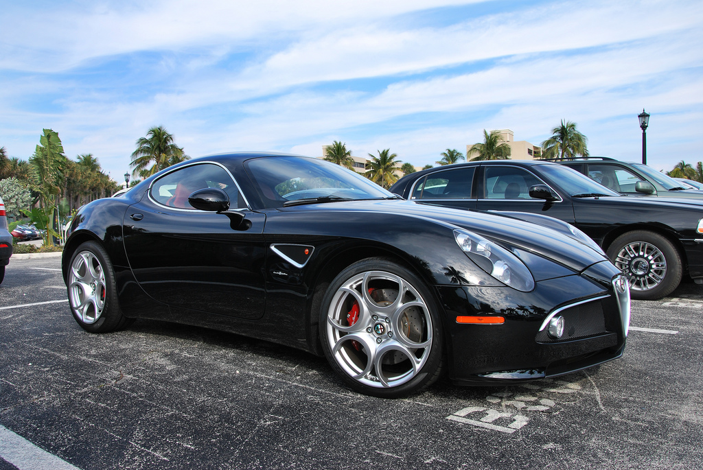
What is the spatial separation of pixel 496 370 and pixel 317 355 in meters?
0.98

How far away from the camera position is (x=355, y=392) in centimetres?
269

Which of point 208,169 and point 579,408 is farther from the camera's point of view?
point 208,169

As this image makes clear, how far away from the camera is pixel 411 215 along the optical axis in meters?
2.72

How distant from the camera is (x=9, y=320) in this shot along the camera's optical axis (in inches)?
175

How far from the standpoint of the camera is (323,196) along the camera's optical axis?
339 cm

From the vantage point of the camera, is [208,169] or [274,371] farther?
[208,169]

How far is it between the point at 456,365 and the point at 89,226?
121 inches

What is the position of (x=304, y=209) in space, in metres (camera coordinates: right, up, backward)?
(-0.27, 0.14, -3.06)

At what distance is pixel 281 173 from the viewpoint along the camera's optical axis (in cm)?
349

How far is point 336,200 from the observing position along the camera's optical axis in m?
3.36

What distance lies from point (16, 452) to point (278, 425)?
1.00 m

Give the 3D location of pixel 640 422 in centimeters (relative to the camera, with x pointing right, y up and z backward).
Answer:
(122, -79, -227)

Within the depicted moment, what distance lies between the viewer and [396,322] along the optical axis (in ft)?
8.36

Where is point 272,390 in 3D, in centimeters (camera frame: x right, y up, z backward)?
(-40, -79, -272)

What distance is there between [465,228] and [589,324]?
715 millimetres

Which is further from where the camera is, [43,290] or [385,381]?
[43,290]

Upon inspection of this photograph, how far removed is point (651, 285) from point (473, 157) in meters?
66.7

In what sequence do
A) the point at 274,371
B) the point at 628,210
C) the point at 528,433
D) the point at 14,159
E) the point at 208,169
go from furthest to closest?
the point at 14,159, the point at 628,210, the point at 208,169, the point at 274,371, the point at 528,433

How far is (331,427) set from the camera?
2.27 meters

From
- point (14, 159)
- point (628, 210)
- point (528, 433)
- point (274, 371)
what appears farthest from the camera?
point (14, 159)

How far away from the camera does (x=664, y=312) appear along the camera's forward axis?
4719 millimetres

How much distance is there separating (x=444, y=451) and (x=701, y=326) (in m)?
3.14
